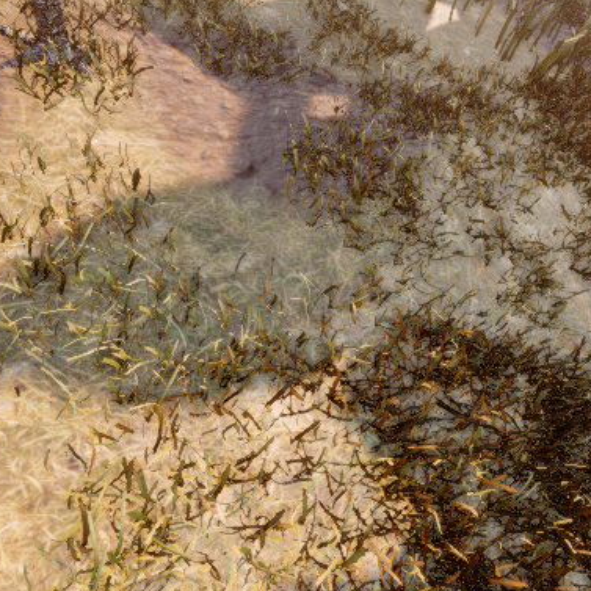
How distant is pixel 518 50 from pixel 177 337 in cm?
857

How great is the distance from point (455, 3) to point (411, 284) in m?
6.24

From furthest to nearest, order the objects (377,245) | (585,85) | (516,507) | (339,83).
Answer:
(585,85) > (339,83) > (377,245) > (516,507)

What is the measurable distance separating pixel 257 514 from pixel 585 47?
10485mm

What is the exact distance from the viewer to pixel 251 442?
12.3 feet

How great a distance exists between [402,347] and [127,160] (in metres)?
3.30

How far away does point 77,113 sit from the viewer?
5877 mm

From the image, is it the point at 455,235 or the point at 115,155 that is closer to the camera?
the point at 115,155

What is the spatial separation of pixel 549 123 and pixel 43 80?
6.93 m

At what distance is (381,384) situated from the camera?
408cm

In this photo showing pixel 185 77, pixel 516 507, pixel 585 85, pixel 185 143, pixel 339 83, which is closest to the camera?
pixel 516 507

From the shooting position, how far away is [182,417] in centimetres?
376

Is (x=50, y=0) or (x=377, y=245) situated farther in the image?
(x=50, y=0)

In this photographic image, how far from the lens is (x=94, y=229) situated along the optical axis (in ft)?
15.8

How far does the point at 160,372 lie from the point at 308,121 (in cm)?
404

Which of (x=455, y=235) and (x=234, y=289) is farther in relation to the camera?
(x=455, y=235)

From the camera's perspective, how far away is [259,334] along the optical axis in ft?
13.8

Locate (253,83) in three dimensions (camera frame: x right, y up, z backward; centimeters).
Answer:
(-51, 276, -686)

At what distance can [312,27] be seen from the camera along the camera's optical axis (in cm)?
797

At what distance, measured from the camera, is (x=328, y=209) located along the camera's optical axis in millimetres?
5444

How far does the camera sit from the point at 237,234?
508 cm

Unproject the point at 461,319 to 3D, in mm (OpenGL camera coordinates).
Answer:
(1826, -262, -5279)

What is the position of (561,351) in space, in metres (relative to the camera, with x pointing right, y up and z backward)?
(3.20, -0.68, -5.64)
